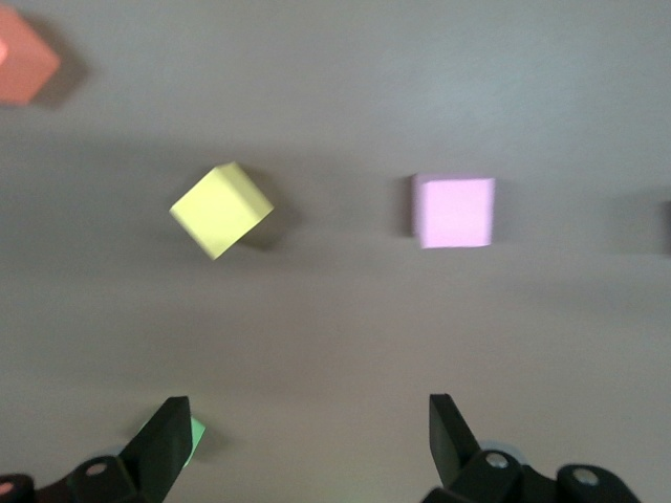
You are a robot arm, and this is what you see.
1. Depth ordering question: the point at [534, 269] in front of the yellow block seen at [220, 208] relative to the camera? Reply YES or NO.
NO
2. How far apart, point to point, are the point at [534, 269] and the yellow block seen at [220, 208] in meters? Reply in plain English.
A straight line from the point at [534, 269] to the yellow block seen at [220, 208] would be 0.33m long.
3. depth of the point at [25, 63]
In meters, please. Reply in plain English.
Relative to the camera, the point at [25, 63] sits at a depth of 0.36m.
4. Estimate the distance between the camera and the point at [105, 183]. In meters, please. Reply in plain English.
From where the picture was taken, the point at [105, 183] is about 0.44m away.
